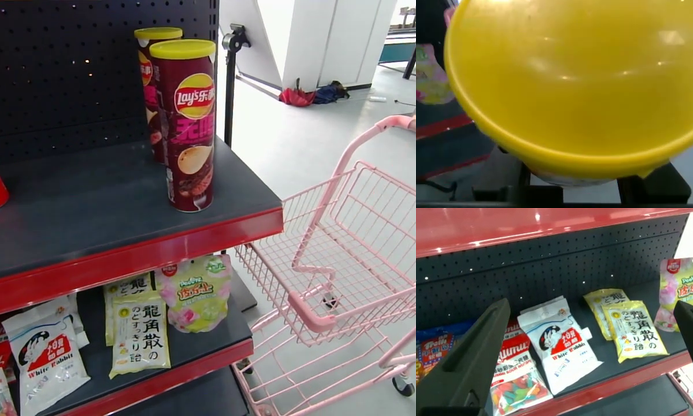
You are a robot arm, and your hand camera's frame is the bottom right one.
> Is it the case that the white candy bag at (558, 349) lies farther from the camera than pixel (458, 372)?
yes
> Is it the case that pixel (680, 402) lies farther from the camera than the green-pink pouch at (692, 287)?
yes
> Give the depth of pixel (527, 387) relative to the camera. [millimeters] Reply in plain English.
In camera coordinates, pixel (527, 387) has a depth of 473 mm.
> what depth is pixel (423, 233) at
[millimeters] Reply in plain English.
Measured from the camera, pixel (423, 233) is 175 mm away.
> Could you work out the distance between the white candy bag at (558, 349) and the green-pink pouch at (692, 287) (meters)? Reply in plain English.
The vector from the white candy bag at (558, 349) to the green-pink pouch at (692, 287) has a length of 0.366 m.
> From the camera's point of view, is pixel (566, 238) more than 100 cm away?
no
